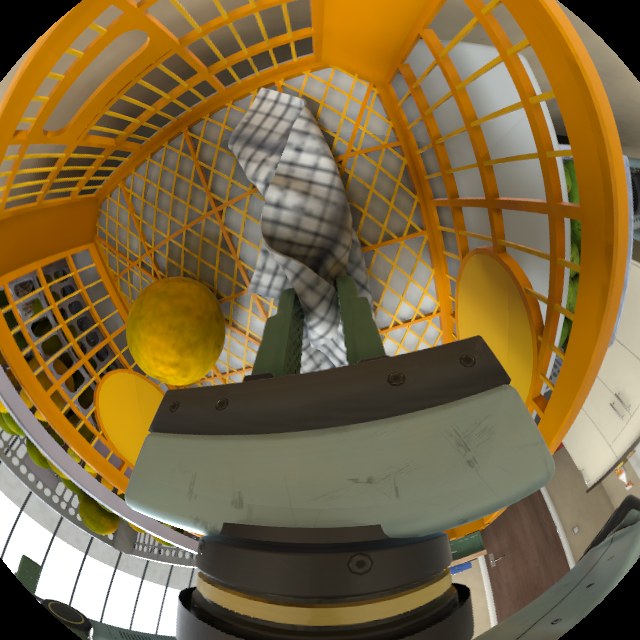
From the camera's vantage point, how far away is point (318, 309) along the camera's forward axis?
0.132 m

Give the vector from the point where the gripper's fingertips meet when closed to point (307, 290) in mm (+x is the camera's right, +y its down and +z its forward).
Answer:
(-7, 0, -25)

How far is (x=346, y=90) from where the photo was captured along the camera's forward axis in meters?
0.100

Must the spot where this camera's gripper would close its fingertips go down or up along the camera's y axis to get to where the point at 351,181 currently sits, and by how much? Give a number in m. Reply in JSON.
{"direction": "up", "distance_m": 0.070}

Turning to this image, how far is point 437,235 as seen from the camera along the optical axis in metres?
0.133

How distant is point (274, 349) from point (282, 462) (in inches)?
2.32

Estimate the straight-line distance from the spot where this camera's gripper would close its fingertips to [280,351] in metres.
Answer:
0.062

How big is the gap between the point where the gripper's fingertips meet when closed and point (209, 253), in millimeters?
84

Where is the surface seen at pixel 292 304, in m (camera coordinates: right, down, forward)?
(-0.015, -0.008, 0.130)

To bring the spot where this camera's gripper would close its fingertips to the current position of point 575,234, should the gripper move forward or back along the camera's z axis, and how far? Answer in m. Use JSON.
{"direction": "forward", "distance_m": 0.086}

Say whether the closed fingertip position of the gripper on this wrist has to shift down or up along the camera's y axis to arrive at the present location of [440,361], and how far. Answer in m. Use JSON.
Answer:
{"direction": "down", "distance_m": 0.027}

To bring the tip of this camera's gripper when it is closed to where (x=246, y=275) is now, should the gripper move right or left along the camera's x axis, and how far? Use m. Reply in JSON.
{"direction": "left", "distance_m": 0.050}

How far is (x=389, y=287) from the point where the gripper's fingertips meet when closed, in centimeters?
4.8

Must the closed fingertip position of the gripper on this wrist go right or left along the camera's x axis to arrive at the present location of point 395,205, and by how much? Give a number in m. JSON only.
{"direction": "right", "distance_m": 0.048}

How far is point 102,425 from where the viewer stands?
11.6 centimetres

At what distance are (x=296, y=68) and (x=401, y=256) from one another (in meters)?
0.146

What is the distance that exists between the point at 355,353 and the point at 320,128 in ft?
0.424

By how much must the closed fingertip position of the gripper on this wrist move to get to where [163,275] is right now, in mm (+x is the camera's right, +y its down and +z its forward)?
(-120, -19, 4)

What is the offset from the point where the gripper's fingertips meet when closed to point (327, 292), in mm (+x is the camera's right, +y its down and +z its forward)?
(4, 1, -22)

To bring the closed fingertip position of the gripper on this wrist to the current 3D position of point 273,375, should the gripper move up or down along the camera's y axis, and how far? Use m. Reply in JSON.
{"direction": "down", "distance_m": 0.036}
